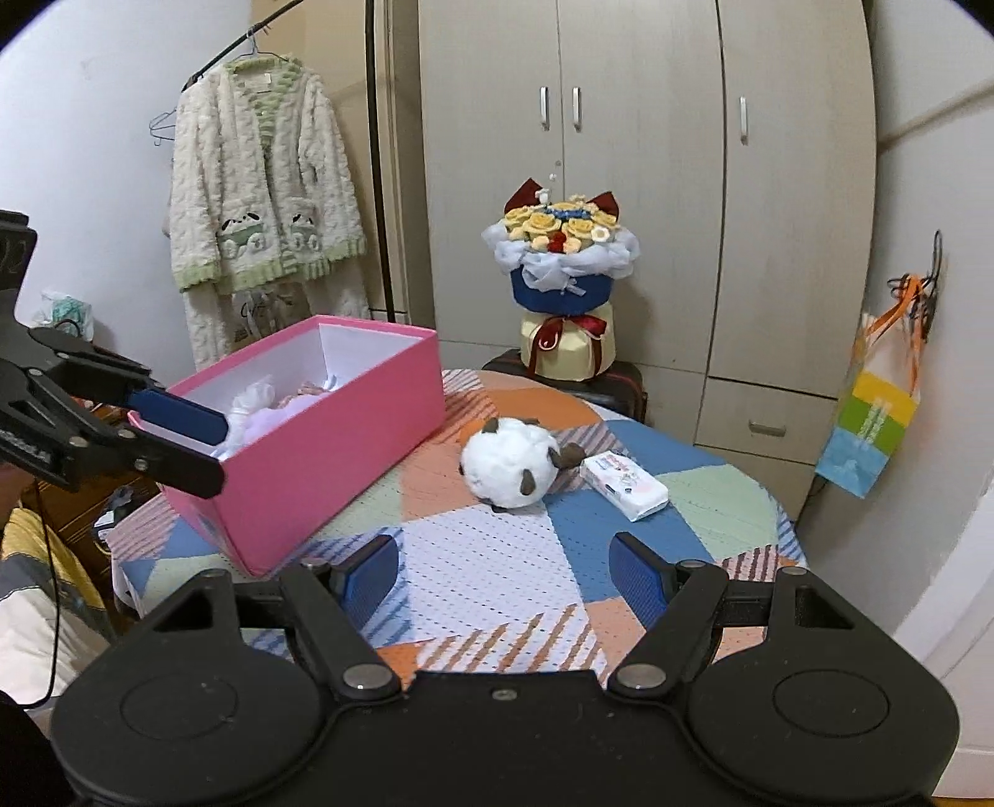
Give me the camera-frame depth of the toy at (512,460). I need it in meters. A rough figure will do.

0.36 meters.

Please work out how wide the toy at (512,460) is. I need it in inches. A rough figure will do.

3 inches.

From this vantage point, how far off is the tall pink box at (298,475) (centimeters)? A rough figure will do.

35 centimeters.

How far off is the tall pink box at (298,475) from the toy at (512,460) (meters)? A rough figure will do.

0.17 meters.

